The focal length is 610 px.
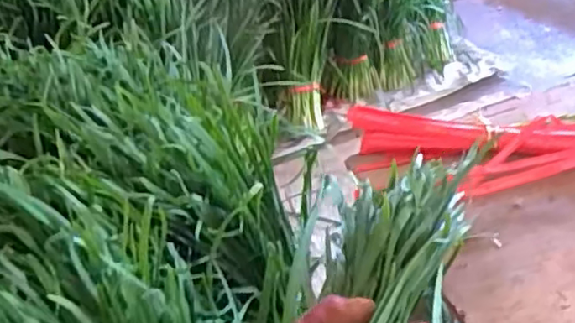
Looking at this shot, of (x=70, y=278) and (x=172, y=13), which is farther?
(x=172, y=13)

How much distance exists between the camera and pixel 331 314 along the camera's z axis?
15.17 inches

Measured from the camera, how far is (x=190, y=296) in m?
0.706

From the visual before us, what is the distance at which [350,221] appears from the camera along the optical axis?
487 millimetres

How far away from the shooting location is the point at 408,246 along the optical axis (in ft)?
1.325

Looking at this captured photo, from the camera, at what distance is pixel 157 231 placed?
0.726 metres

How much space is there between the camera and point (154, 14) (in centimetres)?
132.3

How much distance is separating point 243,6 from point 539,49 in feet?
3.003

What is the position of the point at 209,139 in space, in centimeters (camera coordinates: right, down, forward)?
(-9.0, -3.0, 80.2)

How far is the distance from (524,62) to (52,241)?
1.349 metres

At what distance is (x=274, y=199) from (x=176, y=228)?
15.0 cm

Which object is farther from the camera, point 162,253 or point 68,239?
point 162,253

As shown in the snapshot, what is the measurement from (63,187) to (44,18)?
2.304ft

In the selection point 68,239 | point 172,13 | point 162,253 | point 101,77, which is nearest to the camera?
point 68,239

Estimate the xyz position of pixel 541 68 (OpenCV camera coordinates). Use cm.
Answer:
(71.6, -25.8, 160.3)

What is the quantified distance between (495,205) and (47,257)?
0.436 meters

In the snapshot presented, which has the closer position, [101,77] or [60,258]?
[60,258]

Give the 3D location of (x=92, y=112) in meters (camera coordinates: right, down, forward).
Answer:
(-0.229, -0.065, 0.821)

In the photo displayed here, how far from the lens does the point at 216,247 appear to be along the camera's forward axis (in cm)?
76.6

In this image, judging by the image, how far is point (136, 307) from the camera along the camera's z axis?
563 mm

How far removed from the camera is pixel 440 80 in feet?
5.374

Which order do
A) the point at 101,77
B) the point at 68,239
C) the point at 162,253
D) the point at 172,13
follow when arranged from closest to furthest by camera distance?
the point at 68,239 → the point at 162,253 → the point at 101,77 → the point at 172,13

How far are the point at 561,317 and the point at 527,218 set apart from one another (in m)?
0.129
